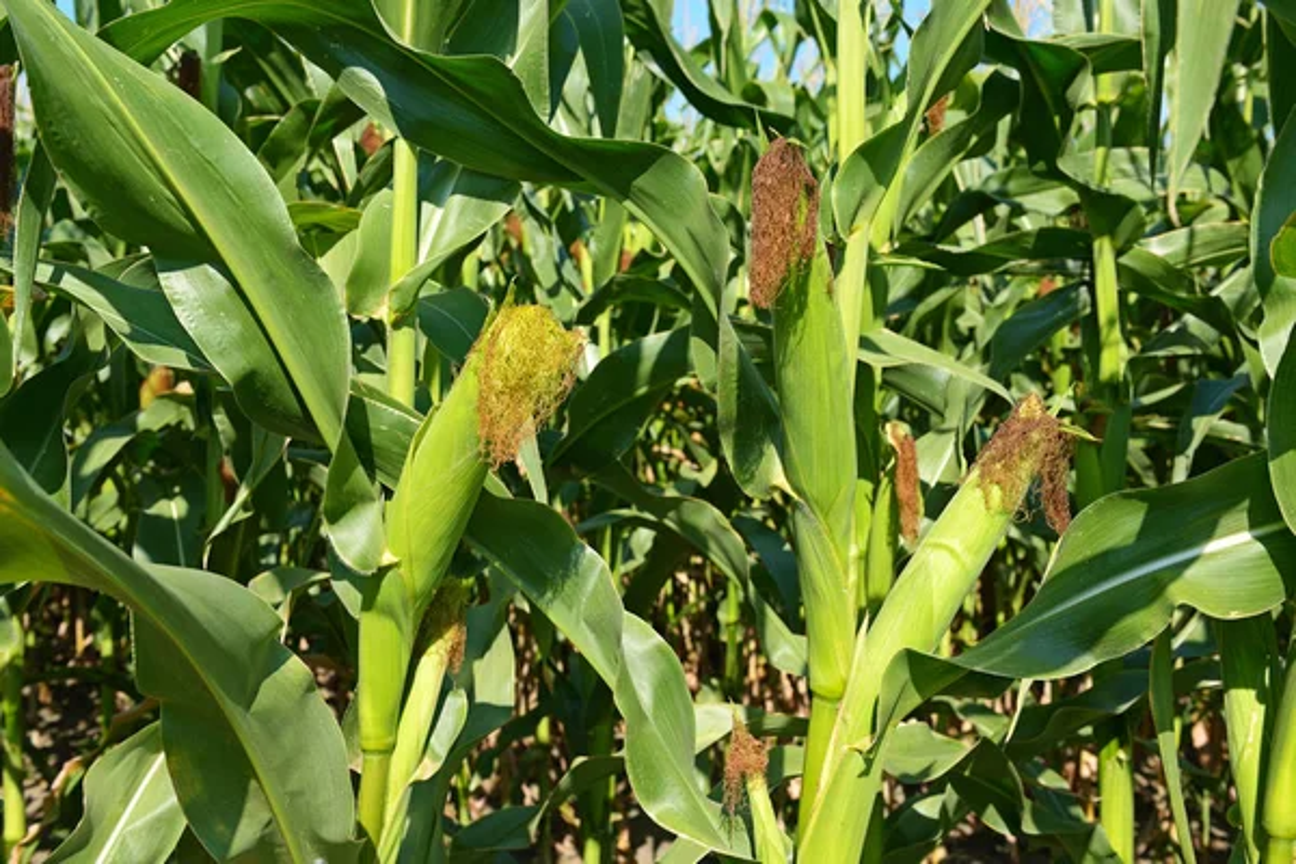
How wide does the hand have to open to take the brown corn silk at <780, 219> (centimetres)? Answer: 3.4
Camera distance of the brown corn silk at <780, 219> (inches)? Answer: 41.5
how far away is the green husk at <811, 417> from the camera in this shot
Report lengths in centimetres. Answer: 110.7
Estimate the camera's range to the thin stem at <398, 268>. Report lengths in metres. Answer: 1.122
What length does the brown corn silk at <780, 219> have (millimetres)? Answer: 88
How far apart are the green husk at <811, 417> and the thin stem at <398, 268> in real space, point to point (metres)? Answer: 0.250
